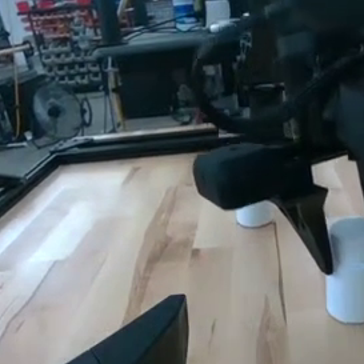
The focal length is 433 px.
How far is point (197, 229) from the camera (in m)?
0.46
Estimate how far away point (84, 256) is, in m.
0.44
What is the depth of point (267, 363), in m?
0.30
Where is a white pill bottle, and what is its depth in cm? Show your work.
Location: (355, 272)
Edge pixels: (354, 216), (354, 323)
Size in pixels = 323 - 216 = 107 px
Physical size: about 7.9 cm
Depth = focal length * physical size / size in pixels = 433 * 7.9 / 107 = 32.0 cm
